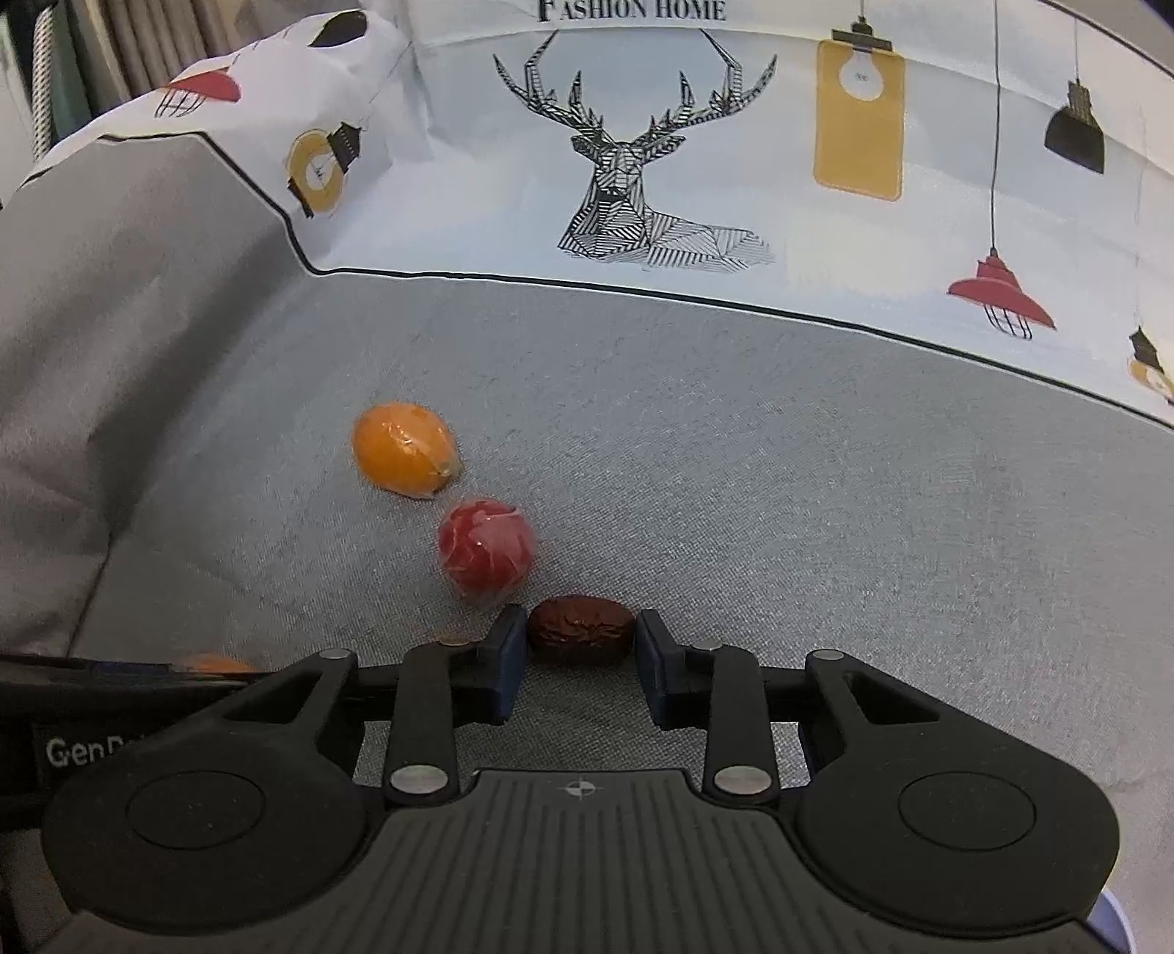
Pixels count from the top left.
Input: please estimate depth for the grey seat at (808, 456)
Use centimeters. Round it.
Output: Maybe 20 cm.
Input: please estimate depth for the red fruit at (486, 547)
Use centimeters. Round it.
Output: Maybe 17 cm.
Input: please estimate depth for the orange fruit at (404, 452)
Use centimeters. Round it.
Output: Maybe 19 cm.
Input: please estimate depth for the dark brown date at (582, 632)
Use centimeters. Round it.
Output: Maybe 15 cm.
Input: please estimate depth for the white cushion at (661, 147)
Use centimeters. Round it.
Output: Maybe 30 cm.
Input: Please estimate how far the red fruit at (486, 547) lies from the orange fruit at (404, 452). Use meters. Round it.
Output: ~0.05 m
